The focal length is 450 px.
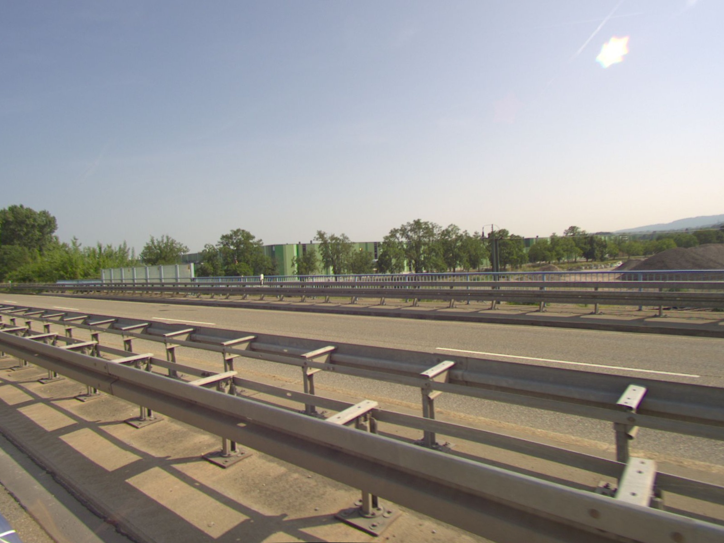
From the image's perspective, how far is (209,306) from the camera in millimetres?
21050

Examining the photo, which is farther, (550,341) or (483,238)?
(483,238)

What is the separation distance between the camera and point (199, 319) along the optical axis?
15.7 m

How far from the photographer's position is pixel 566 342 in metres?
9.48

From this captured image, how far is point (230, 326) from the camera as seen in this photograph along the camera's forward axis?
13.2 metres

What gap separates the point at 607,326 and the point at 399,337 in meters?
4.86

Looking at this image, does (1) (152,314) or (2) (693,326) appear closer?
(2) (693,326)

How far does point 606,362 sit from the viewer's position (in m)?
7.67

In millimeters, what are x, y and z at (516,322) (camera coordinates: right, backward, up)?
(4060, -12272, -1304)

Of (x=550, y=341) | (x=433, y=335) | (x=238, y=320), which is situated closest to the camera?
(x=550, y=341)

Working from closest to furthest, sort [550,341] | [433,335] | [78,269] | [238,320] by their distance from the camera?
1. [550,341]
2. [433,335]
3. [238,320]
4. [78,269]

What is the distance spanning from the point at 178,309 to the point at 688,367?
742 inches

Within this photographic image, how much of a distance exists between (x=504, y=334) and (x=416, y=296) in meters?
4.46

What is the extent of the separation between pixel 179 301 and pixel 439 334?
16.9 metres

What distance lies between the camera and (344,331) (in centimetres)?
1193

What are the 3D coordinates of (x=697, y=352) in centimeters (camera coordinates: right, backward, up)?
(580, -833, -137)

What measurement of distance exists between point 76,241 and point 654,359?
6876 cm

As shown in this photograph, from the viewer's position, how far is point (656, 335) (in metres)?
9.97

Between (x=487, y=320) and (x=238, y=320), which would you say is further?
(x=238, y=320)

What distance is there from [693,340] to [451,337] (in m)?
4.53

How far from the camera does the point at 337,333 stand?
11.5 metres

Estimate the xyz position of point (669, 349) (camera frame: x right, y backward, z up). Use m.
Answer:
(5.52, -8.62, -1.36)

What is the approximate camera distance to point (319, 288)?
17.5 meters
